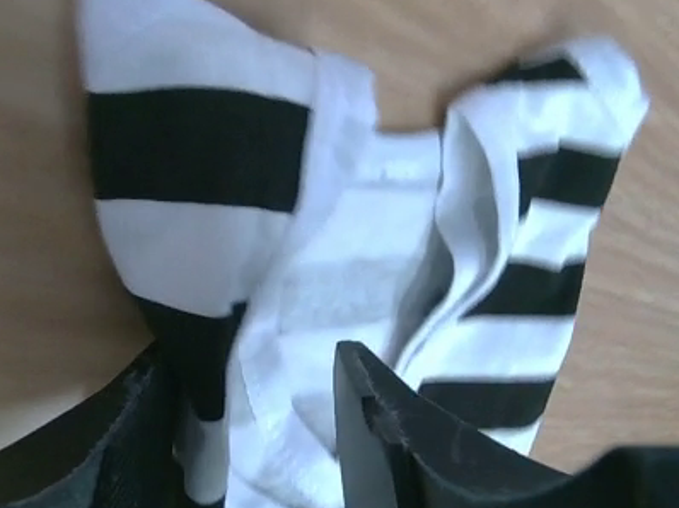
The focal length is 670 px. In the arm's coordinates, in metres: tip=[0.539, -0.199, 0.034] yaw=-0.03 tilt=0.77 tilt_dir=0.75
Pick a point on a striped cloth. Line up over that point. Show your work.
Striped cloth: at (275, 230)
Where the gripper would land: (255, 343)
Gap right in the picture ~ 0.001 m
Gap up in the picture ~ 0.028 m
Picture right, in the arm's axes = (cos(yaw), sin(yaw)) = (cos(-0.03), sin(-0.03)) = (1.000, -0.030)
Picture up, in the arm's axes = (-sin(yaw), cos(yaw)) = (0.030, 1.000)
Move = gap right * picture right + gap up * picture up = 0.001 * (1.000, -0.030) + 0.028 * (0.030, 1.000) = (0.002, 0.028) m
New position = tip + move = (0.539, -0.199) + (0.002, 0.028) = (0.541, -0.171) m
Length of the move = sqrt(0.002**2 + 0.028**2) = 0.028 m
Lined up before the move (within 0.02 m)? 0.028 >= 0.02, so no
